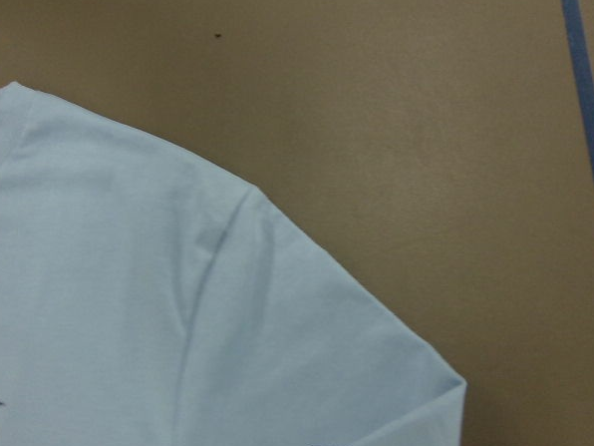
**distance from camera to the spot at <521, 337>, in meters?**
0.218 m

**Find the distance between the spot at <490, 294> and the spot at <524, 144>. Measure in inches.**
3.5 in

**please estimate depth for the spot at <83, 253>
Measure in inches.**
9.5 in

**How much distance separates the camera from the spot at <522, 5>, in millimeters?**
291 mm

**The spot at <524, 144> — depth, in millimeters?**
256 mm

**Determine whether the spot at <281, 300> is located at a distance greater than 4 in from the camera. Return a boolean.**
true

